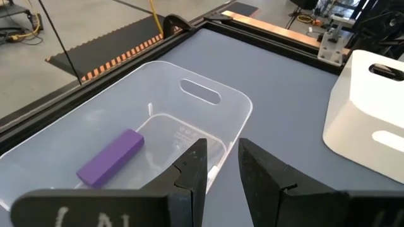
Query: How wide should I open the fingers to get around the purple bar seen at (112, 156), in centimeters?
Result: ~2.9 centimeters
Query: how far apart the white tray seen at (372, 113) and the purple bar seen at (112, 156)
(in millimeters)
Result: ~291 millimeters
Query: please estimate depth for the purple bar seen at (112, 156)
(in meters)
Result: ~0.219 meters
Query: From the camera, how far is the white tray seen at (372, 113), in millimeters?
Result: ~226 millimeters
